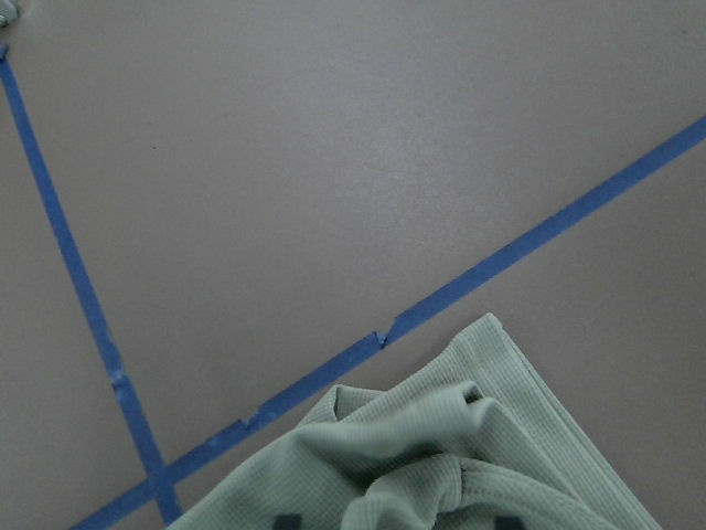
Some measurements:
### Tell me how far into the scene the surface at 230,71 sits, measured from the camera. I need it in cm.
It's roughly 33.7 centimetres from the lens.

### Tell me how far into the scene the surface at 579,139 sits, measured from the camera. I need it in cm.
It's roughly 26.6 centimetres from the lens.

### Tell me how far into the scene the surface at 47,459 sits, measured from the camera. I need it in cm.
It's roughly 25.4 centimetres from the lens.

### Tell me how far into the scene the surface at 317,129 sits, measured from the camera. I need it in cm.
It's roughly 30.3 centimetres from the lens.

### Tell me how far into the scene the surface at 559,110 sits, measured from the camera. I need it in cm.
It's roughly 27.5 centimetres from the lens.

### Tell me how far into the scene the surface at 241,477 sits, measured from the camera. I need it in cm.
It's roughly 21.7 centimetres from the lens.

